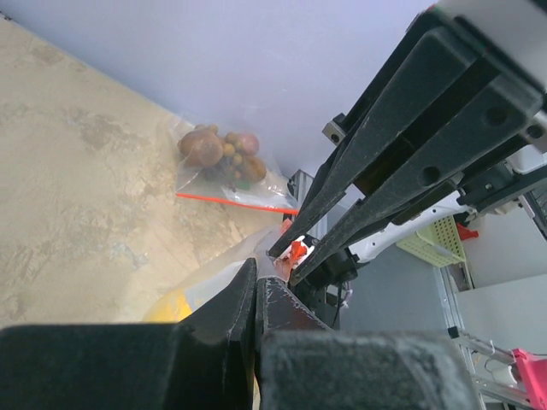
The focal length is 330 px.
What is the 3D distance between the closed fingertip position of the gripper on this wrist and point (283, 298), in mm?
54

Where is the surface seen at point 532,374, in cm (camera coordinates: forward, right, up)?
(90.7, 70.3, -46.0)

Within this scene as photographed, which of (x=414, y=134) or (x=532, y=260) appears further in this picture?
(x=532, y=260)

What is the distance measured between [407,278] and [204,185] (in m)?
0.616

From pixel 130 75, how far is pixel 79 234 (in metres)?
0.401

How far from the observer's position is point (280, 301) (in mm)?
92

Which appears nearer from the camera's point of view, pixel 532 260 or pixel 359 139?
pixel 359 139

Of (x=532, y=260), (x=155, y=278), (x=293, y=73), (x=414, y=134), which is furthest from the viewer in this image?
(x=532, y=260)

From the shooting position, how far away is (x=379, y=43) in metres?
0.621

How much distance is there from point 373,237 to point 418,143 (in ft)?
1.360

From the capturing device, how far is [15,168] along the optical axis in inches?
18.97

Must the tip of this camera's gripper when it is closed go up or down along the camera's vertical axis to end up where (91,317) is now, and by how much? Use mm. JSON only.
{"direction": "down", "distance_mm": 121}

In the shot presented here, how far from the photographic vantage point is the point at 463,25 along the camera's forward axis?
5.31 inches

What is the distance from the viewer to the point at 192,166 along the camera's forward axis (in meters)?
0.622

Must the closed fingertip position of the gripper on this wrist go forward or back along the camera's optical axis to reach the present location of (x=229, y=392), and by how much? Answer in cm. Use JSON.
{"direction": "back", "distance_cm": 8.9}

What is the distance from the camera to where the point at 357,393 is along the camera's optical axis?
29 mm

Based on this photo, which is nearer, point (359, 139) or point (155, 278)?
point (359, 139)

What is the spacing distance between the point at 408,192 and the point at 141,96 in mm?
703

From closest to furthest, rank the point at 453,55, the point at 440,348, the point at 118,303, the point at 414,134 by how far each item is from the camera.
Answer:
the point at 440,348
the point at 453,55
the point at 414,134
the point at 118,303

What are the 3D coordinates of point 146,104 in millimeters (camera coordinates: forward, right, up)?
(703, -279, 219)

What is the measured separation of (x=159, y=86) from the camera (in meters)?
0.730

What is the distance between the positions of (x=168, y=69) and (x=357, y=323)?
674 millimetres

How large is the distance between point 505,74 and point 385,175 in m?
0.060

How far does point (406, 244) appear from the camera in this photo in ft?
3.093

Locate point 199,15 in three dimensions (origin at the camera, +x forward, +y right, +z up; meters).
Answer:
(0.615, -0.146, 0.359)

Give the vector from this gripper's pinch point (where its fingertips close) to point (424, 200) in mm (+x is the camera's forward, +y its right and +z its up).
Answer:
(36, 89, 29)

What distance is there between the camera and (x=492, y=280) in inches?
98.87
